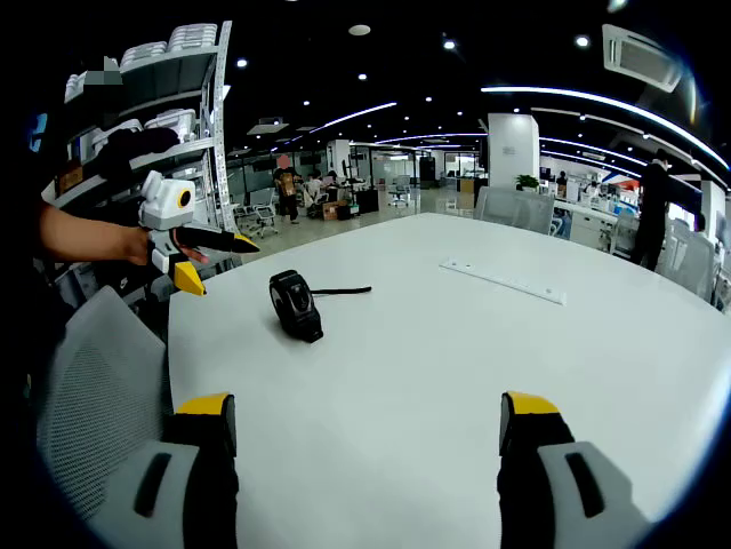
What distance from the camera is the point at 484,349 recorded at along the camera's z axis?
28.8cm

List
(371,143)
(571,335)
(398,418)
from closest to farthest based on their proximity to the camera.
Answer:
1. (398,418)
2. (571,335)
3. (371,143)

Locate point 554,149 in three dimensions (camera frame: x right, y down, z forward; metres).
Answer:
(4.849, -3.489, 4.194)

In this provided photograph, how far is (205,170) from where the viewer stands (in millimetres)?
1189

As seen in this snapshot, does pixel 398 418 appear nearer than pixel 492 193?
Yes

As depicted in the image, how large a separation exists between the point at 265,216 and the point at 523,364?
16.480 feet

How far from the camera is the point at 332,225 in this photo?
4.424m

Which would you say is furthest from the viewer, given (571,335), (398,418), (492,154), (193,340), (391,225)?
(492,154)

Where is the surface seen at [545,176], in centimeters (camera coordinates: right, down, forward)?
(458.9, -275.9, 461.5)

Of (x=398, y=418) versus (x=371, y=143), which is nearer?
(x=398, y=418)

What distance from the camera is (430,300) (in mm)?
413

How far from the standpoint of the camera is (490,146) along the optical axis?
4.344 meters

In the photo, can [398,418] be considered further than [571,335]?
No

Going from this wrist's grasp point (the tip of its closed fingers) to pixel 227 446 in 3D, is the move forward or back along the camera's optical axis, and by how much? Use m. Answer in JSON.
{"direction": "back", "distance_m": 0.062}

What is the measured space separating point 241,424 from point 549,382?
0.357 meters

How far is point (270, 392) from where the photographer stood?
24.5cm

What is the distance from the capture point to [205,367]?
0.275 m

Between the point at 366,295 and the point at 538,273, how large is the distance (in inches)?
16.31

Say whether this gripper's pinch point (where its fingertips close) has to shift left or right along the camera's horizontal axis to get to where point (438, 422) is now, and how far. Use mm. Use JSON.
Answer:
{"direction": "right", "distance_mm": 63}

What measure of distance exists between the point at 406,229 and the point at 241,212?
512.4 cm

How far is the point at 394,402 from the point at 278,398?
0.426 ft

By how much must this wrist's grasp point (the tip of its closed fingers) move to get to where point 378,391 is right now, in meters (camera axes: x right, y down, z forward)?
(0.006, 0.058, 0.121)

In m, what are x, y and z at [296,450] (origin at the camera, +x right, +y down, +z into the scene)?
(-0.068, 0.157, 0.180)

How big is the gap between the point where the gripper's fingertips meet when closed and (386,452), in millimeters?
105

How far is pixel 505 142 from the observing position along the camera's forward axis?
13.413ft

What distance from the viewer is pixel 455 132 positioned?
16.629ft

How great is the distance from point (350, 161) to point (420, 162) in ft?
5.912
